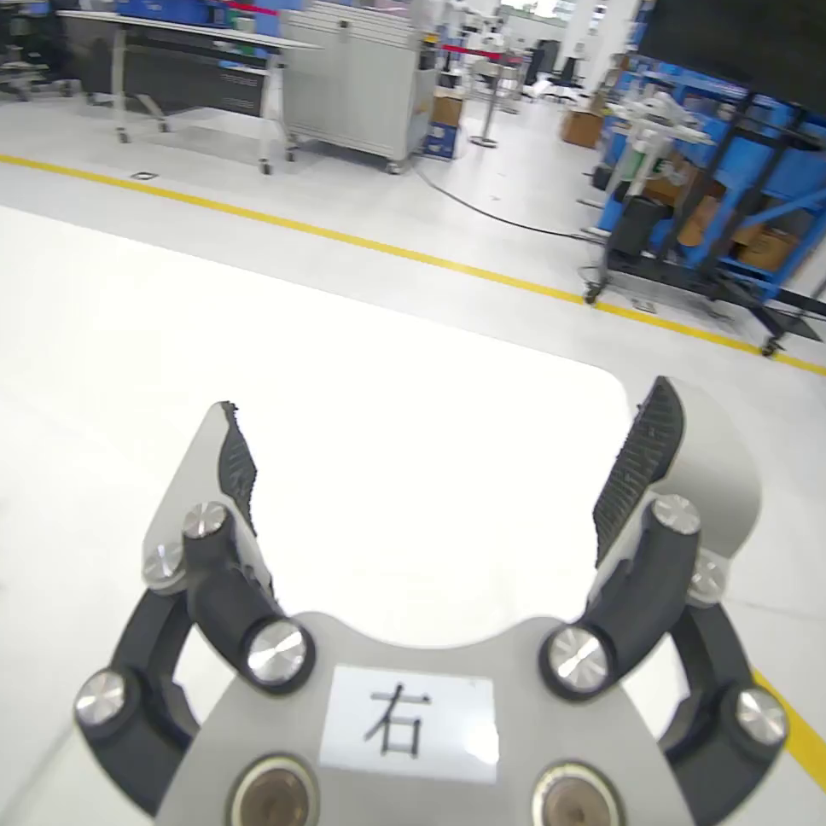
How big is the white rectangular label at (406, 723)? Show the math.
Real size ≈ 2.2 cm
Edges: (325, 716), (496, 731)
Size in the image = √((496 - 325)² + (731 - 716)²) = 172 px
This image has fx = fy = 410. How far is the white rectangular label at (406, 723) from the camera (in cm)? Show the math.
Distance = focal length · real size / size in the image = 410 · 2.2 / 172 = 5.2 cm
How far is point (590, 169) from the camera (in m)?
4.257
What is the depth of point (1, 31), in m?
2.842
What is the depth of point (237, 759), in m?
0.046
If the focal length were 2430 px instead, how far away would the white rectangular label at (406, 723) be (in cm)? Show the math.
Distance = focal length · real size / size in the image = 2430 · 2.2 / 172 = 31.1 cm
